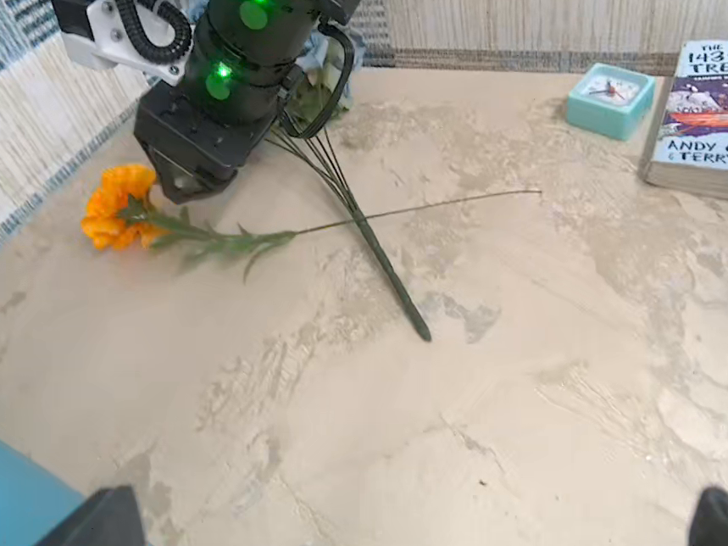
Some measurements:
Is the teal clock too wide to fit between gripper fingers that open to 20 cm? No
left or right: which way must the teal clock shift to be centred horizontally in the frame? left
